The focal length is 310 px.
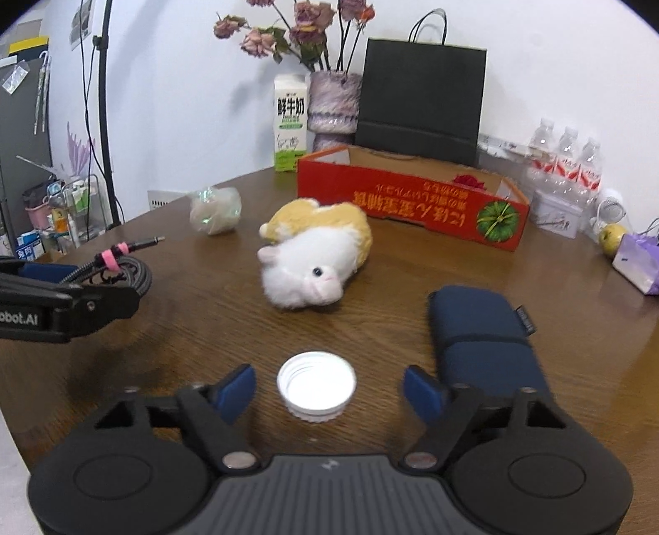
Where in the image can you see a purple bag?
(640, 263)

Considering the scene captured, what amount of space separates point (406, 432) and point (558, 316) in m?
0.220

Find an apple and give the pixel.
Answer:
(613, 237)

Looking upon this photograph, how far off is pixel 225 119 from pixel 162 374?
93.0 cm

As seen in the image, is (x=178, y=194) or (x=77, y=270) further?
(x=178, y=194)

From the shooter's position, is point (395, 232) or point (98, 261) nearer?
point (98, 261)

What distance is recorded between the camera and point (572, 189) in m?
0.506

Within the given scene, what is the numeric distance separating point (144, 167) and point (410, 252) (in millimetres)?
1297

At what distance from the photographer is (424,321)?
232 millimetres

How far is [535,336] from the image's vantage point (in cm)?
22.0

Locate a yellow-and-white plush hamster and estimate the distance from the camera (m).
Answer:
(318, 255), 0.223 m

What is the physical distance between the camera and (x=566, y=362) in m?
0.191

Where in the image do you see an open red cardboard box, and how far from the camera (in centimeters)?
[409, 201], 39.7 centimeters

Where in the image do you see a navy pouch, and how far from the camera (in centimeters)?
(484, 342), 16.9 centimeters

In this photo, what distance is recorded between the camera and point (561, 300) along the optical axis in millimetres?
275

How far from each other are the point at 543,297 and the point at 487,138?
39.4cm

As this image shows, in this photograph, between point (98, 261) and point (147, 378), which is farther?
point (98, 261)

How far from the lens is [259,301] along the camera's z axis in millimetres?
244

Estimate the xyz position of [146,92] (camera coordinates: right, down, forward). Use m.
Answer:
(-0.750, -0.750, 0.964)

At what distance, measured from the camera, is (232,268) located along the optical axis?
11.37 inches

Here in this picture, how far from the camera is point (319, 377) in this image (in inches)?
6.19

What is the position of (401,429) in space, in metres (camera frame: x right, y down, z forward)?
(0.039, 0.087, 0.148)

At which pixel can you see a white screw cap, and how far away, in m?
(315, 383), 0.154 m
